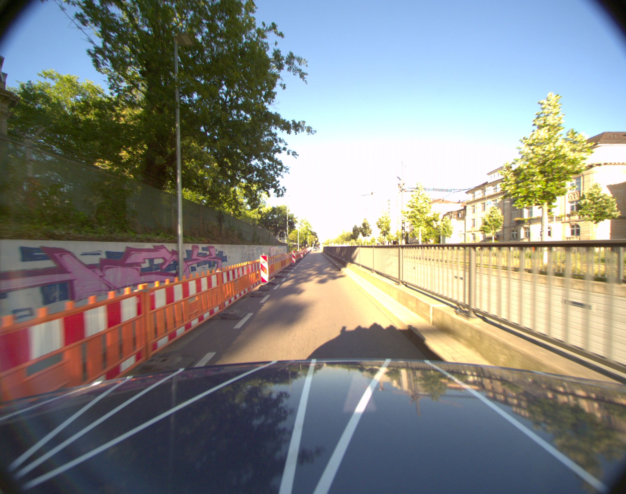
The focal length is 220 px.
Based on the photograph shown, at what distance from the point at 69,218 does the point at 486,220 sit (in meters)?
36.3

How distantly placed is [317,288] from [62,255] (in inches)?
274

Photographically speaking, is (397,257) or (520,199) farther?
(520,199)

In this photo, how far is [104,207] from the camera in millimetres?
6843

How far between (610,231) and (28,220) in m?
57.8

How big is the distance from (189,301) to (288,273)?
9536 mm

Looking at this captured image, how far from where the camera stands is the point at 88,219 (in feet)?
20.9

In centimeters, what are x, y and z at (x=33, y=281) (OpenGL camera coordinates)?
(-487, -56, -382)

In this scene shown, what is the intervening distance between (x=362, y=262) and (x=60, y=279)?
890 centimetres

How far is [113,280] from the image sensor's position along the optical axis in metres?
5.31

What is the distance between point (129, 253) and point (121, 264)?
39 centimetres

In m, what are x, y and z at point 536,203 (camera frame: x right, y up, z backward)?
(8.56, 1.77, -8.48)

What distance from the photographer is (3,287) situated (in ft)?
11.3

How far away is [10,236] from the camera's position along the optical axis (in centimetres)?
408

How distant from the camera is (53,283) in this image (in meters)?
4.11

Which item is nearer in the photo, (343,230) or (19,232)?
(19,232)

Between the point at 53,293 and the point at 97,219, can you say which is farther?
the point at 97,219

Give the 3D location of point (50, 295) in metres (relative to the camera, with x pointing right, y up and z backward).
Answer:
(-4.86, -0.85, -4.04)

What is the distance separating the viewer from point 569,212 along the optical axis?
119 ft

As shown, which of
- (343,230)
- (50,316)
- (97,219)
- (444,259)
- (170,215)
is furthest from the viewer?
(343,230)

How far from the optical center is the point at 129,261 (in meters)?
5.79

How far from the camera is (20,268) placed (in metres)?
3.65

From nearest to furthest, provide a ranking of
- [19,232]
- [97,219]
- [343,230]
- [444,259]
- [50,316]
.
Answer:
1. [444,259]
2. [50,316]
3. [19,232]
4. [97,219]
5. [343,230]
